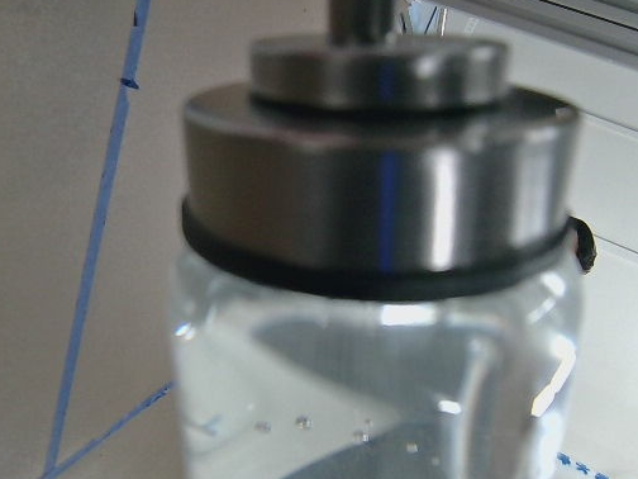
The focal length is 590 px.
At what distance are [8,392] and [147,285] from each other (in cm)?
11.4

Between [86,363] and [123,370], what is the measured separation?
0.053 metres

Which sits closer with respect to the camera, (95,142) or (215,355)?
(95,142)

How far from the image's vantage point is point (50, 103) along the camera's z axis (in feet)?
0.807

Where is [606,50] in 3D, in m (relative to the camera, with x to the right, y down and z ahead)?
(0.256, -0.169, 0.534)

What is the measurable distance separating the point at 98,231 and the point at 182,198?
0.260 ft

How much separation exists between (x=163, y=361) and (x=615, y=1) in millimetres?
495

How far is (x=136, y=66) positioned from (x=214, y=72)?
7.6 cm

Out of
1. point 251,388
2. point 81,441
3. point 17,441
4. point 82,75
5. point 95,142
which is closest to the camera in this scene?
point 82,75

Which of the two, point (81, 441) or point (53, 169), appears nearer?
point (53, 169)

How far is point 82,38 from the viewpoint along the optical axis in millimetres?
247

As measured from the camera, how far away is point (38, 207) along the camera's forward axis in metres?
0.266

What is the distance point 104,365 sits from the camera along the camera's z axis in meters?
0.384

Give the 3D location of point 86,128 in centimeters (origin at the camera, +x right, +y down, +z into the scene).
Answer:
(-11.0, -5.2, 27.3)

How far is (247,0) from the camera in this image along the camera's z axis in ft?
1.172

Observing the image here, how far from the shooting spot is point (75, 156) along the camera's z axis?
274mm

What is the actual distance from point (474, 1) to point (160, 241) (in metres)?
0.383

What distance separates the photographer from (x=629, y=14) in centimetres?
52.1

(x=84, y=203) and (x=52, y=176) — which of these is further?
(x=84, y=203)

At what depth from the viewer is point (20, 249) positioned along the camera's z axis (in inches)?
10.49

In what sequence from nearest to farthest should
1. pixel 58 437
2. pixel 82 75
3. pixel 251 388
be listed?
pixel 82 75 → pixel 251 388 → pixel 58 437

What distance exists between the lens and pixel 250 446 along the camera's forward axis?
0.966ft

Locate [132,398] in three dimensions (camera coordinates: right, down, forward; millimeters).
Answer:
(-145, 123, 446)
